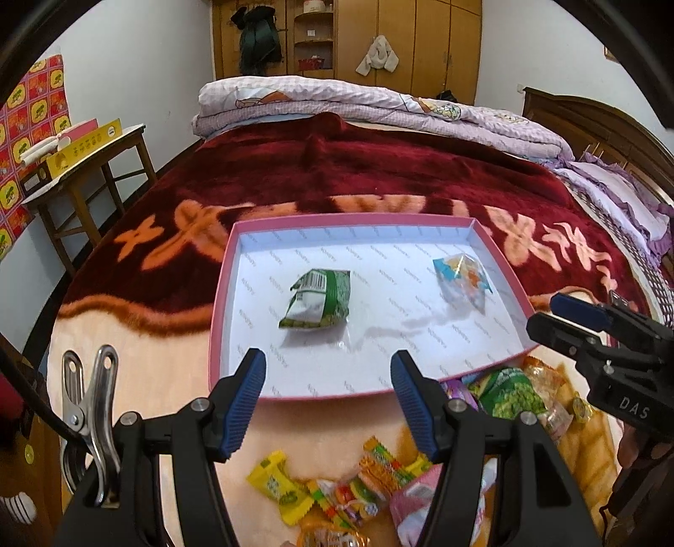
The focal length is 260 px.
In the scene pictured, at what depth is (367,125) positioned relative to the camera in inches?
31.89

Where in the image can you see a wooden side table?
(84, 168)

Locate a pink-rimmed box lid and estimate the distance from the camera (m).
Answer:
[219,295], 0.192 m

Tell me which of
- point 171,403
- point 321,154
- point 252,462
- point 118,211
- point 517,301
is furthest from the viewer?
point 118,211

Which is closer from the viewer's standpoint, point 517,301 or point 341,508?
point 341,508

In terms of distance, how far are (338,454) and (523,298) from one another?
220 mm

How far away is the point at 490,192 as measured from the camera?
1.398 feet

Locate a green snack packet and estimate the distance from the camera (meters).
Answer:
[318, 305], 0.187 meters

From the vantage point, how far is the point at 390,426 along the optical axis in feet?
0.530

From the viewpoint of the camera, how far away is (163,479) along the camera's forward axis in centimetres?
12.3

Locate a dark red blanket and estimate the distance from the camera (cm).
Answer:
(379, 177), 41.2 cm

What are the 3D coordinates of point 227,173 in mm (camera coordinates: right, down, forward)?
(-189, -219, 436)

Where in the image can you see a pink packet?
(417,501)

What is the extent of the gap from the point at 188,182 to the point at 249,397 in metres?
0.465

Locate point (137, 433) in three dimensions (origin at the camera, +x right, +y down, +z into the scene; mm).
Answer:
(-57, 45, 53)

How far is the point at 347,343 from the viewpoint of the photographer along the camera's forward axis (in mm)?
201

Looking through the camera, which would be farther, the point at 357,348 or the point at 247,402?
the point at 357,348

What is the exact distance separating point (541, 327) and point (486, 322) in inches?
4.00

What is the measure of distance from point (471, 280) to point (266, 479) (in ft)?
0.803

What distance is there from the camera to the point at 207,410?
0.069 meters

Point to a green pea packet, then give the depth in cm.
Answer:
(508,394), 13.6 cm

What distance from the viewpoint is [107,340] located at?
0.189 metres

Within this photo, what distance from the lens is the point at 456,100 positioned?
2023 mm
